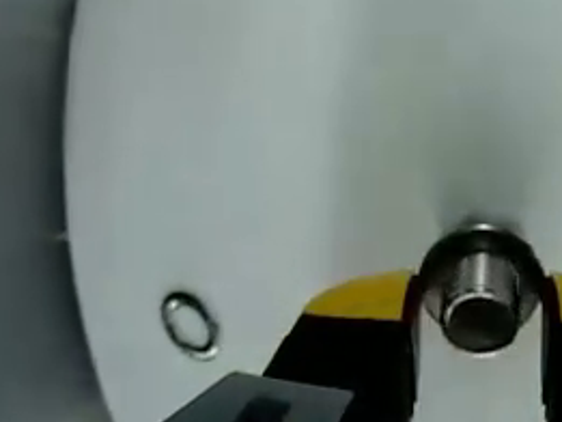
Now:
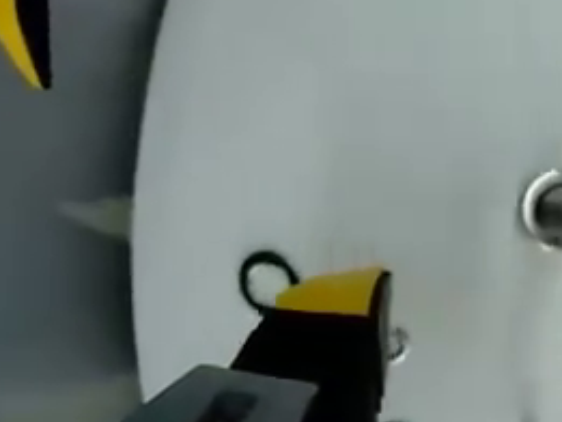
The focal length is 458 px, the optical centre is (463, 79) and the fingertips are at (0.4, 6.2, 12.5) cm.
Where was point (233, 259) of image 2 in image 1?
[157, 298]
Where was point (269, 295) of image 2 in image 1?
[194, 336]
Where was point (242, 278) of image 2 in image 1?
[164, 317]
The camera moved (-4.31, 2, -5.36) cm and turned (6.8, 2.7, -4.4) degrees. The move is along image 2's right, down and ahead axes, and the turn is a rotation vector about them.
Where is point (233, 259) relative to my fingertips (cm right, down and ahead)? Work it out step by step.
In image 1: (157, 298)
Lens distortion: too large to triangulate
Depth by eye ≈ 19.5 cm
Right of the camera ≈ -11.5 cm
Down from the camera ≈ 9.0 cm
Offset = (right, down, depth) - fingertips = (-11.5, 9.0, 19.5) - (0.4, 6.2, 12.5) = (-11.9, 2.8, 7.0) cm
If I closed now, would that point be between the fingertips? no
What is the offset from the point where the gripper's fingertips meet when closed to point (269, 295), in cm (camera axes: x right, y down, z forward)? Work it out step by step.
In image 1: (194, 336)
Lens distortion: too large to triangulate
Depth by eye ≈ 19.2 cm
Right of the camera ≈ -9.5 cm
Down from the camera ≈ 10.6 cm
Offset = (right, down, depth) - fingertips = (-9.5, 10.6, 19.2) - (0.4, 6.2, 12.5) = (-9.9, 4.4, 6.7) cm
If I closed now, would that point be between the fingertips? no
